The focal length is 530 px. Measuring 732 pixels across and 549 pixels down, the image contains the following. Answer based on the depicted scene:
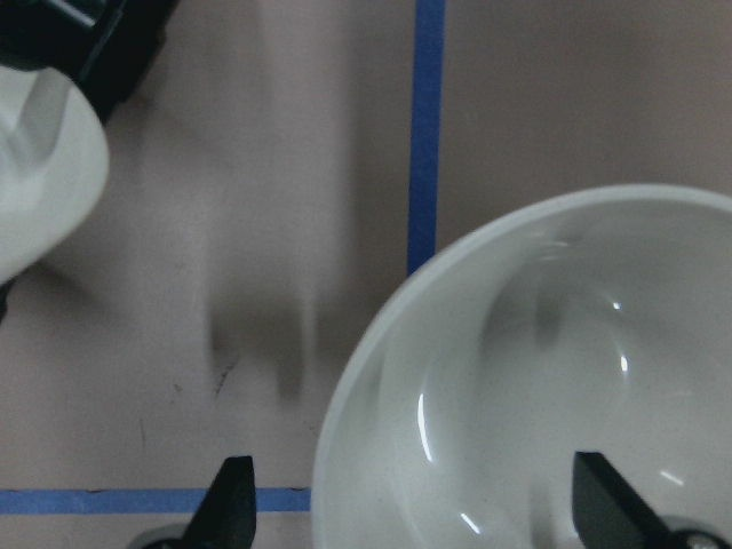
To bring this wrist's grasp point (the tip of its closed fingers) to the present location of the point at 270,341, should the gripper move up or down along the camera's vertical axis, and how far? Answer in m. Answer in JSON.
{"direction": "up", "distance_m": 0.034}

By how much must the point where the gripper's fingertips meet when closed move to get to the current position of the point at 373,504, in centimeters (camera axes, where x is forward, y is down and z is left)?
(0.3, 1.3, 1.1)

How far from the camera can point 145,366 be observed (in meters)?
0.190

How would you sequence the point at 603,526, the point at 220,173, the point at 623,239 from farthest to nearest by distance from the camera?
1. the point at 220,173
2. the point at 623,239
3. the point at 603,526

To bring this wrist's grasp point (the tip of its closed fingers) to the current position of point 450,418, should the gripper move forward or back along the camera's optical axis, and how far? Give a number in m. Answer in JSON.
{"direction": "forward", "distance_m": 0.030}

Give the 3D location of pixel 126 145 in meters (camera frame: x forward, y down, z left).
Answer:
(0.177, -0.044, 0.081)

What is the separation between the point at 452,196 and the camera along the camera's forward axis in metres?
0.187

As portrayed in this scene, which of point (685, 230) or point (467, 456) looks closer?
point (685, 230)

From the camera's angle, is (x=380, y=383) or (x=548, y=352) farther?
(x=548, y=352)

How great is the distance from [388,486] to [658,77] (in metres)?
0.168

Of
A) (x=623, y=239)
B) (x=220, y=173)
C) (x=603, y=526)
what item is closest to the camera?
(x=603, y=526)

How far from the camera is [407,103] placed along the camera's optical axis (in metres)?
0.181

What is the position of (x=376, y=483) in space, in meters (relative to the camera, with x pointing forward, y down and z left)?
(0.167, 0.065, -0.002)

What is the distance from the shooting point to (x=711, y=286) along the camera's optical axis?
0.505 feet

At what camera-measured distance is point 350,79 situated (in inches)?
7.02

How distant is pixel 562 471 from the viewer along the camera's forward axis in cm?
19.7

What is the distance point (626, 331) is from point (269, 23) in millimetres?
164

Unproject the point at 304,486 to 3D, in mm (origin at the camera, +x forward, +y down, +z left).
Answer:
(202, 80, 24)

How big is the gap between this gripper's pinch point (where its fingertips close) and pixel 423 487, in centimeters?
2.8

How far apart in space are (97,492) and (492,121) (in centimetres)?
19.6

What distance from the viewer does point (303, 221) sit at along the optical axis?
18.5 centimetres

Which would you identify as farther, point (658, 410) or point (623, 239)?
point (658, 410)

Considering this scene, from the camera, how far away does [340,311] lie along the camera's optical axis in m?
0.191

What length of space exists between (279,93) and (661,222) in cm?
12.3

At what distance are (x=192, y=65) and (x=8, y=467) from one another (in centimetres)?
15.8

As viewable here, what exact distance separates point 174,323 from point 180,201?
0.043m

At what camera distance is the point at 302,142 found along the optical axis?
181 millimetres
